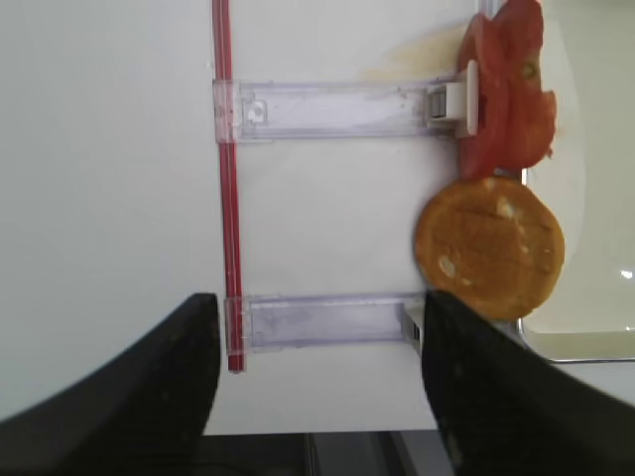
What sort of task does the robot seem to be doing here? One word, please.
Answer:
Cooking
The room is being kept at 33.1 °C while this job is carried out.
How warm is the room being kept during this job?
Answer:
The room is being kept at 33.1 °C.
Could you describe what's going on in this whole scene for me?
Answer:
The camera looks down past two dark gripper fingers at a white surface with clear plastic strips and a thin red line running across it. On the right, red pieces that look like tomato slices sit above a brown, patty-like item. A pale cream surface is partly visible along the right edge.
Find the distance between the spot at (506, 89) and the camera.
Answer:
The depth of the spot at (506, 89) is 25.6 centimeters.
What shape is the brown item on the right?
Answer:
Roughly round and flat
